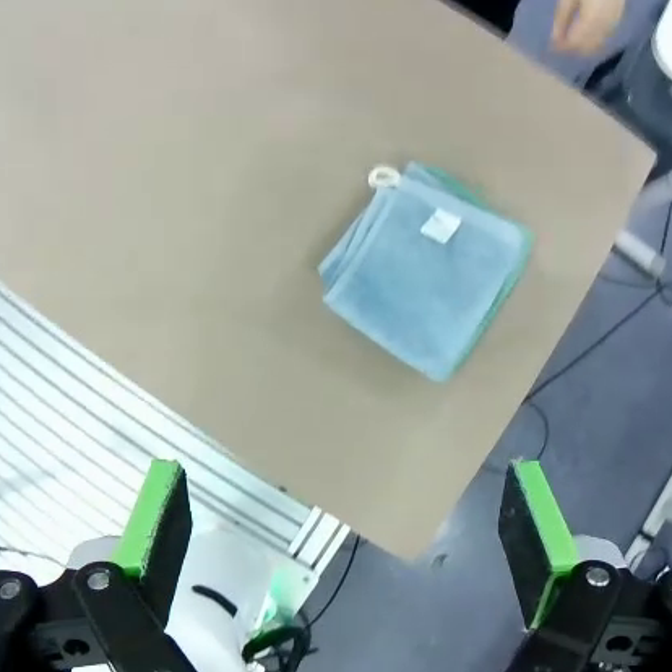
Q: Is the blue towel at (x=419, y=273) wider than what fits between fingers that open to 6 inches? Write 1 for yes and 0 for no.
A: 1
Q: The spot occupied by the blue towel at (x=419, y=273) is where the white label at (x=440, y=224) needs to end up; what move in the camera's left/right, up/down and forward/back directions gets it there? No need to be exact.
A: Left by 1 inch / down by 2 inches / back by 0 inches.
